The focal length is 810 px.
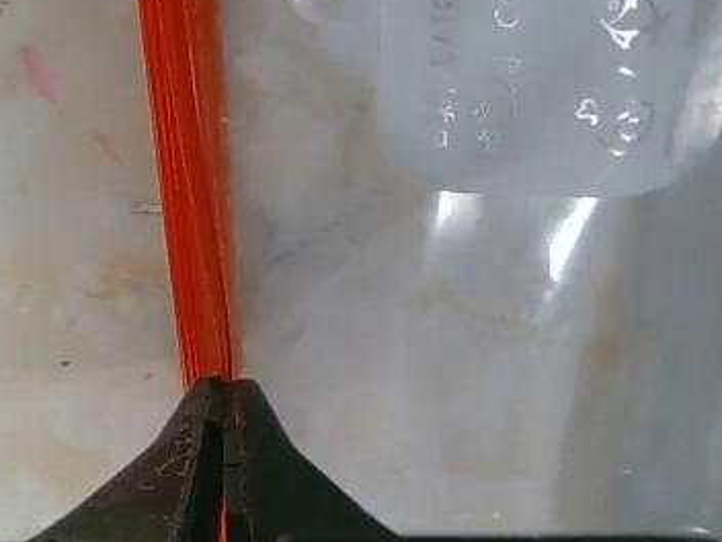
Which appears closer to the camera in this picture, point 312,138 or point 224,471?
point 224,471

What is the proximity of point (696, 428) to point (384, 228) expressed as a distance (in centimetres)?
11.2

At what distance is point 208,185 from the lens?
0.13 metres

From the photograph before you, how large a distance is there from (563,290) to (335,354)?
0.165ft

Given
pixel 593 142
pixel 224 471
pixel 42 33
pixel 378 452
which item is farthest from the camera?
pixel 378 452

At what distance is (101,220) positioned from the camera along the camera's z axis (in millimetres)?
136

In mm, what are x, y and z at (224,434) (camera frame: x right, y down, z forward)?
(-18, 22, 107)

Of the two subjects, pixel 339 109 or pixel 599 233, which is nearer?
pixel 339 109

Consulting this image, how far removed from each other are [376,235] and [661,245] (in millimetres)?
64

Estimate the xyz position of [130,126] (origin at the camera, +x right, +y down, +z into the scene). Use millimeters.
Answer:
(-38, -24, 128)

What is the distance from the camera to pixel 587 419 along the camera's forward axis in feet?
0.67

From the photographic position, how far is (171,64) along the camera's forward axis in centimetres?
12.0

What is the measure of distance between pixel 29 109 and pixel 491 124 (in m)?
0.08

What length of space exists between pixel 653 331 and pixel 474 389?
4.3 centimetres

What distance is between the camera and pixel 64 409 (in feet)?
0.51

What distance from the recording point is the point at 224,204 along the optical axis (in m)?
0.14

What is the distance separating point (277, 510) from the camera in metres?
0.08

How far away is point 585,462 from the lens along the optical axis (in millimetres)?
212

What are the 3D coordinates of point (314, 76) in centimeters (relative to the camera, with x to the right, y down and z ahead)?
(-0.8, -3.2, 13.4)

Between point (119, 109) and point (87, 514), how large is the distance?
0.07m

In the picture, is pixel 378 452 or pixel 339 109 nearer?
pixel 339 109

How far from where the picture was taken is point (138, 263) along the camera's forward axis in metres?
0.14

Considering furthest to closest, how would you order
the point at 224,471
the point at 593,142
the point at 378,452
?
the point at 378,452 → the point at 593,142 → the point at 224,471
